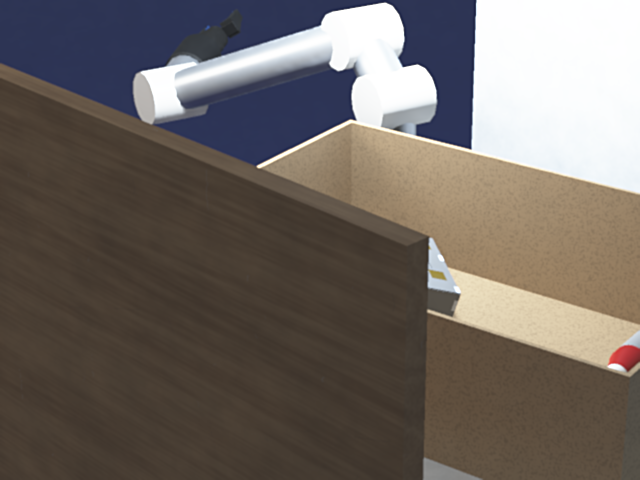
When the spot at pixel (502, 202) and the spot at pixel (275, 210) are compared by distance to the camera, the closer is the spot at pixel (275, 210).
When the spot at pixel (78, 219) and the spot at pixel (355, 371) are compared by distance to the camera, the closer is the spot at pixel (355, 371).
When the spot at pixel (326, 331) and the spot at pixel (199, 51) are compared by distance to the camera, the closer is the spot at pixel (326, 331).
